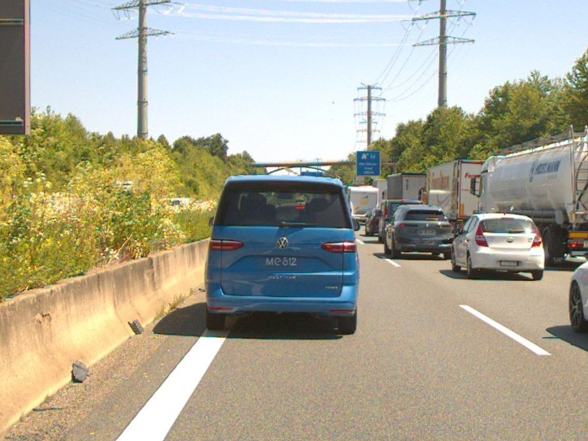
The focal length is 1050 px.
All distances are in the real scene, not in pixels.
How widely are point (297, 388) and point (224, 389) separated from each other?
2.02 feet

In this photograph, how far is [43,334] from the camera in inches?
344

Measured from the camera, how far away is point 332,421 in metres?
7.68

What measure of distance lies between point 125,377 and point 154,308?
473cm

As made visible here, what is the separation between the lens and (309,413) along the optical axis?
7914mm

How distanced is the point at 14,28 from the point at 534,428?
616 cm

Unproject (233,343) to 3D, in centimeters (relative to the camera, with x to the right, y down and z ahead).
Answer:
(-68, 131, 1179)

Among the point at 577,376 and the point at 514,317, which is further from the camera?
the point at 514,317

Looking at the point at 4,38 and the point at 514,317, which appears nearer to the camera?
the point at 4,38

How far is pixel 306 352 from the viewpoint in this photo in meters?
11.1

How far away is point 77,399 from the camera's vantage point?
828 cm

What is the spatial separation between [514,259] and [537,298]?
5.32 m

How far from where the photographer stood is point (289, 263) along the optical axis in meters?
12.4

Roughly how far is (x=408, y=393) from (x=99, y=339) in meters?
3.35

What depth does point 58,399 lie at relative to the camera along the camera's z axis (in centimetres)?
831

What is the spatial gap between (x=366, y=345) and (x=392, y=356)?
101 centimetres

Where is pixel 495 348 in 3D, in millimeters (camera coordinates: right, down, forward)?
(2260, 1372, 11766)

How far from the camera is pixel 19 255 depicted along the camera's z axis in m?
8.60

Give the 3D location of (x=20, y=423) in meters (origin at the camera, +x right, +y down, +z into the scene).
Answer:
(-1.87, 1.32, 7.26)

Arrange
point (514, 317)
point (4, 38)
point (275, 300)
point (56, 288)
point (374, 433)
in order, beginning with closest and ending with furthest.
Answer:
point (374, 433)
point (56, 288)
point (4, 38)
point (275, 300)
point (514, 317)

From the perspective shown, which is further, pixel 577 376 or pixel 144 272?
pixel 144 272

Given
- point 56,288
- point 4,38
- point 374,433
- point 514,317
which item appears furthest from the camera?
point 514,317

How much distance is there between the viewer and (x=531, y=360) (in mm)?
10797
